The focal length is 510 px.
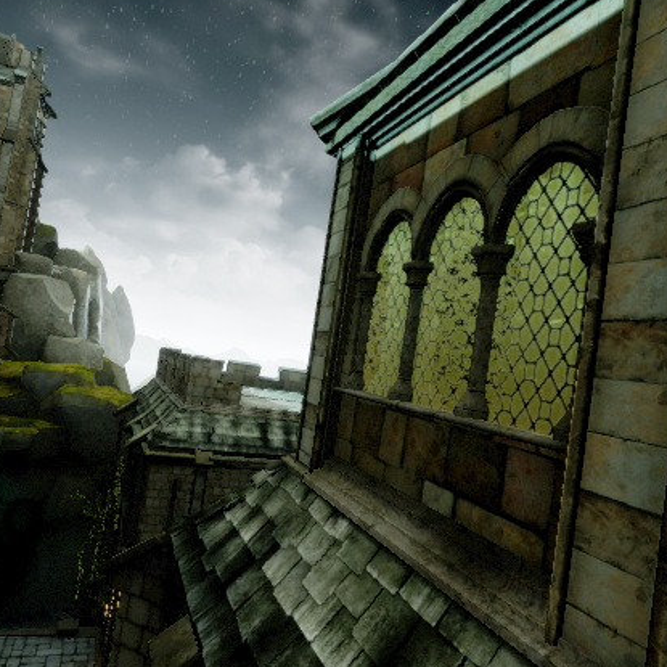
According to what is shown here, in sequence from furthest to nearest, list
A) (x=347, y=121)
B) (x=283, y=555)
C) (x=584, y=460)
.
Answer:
(x=347, y=121), (x=283, y=555), (x=584, y=460)

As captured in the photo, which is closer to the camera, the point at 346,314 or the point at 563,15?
the point at 563,15

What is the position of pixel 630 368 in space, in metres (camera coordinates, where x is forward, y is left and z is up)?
(2.55, -1.40, -0.17)

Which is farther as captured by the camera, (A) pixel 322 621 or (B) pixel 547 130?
(A) pixel 322 621

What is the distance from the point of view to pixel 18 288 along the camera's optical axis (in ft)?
116

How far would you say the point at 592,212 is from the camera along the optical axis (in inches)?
300

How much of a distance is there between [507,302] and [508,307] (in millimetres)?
37

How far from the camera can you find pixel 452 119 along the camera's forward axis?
15.0 ft

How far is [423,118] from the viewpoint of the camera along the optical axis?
16.4ft

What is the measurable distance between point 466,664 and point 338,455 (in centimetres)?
282

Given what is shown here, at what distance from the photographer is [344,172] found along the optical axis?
620cm

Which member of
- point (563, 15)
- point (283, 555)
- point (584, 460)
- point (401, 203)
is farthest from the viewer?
point (401, 203)

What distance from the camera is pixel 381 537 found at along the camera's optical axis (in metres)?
4.06

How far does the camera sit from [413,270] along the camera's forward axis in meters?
4.66

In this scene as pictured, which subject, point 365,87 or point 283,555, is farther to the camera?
point 365,87

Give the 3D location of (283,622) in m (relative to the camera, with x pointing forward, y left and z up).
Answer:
(4.05, 0.41, -2.31)

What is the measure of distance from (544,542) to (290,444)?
1873 centimetres

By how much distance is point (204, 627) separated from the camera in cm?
455

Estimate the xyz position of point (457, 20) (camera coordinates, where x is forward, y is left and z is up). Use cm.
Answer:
(422, -98, 251)

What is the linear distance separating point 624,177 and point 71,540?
1258 inches

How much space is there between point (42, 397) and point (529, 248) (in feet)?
109

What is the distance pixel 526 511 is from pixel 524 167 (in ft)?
7.40

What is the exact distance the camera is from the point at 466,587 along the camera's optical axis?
3223 mm
